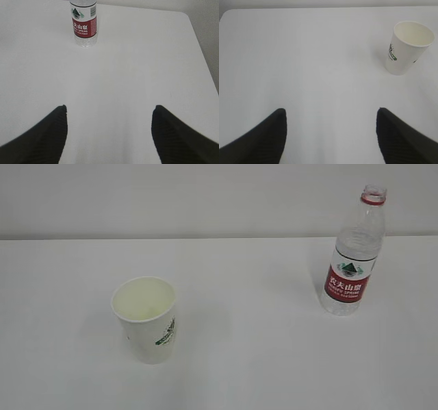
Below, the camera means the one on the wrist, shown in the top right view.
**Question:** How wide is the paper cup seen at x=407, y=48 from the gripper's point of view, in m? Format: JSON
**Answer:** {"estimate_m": 0.082}

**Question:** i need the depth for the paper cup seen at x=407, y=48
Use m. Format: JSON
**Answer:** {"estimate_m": 0.356}

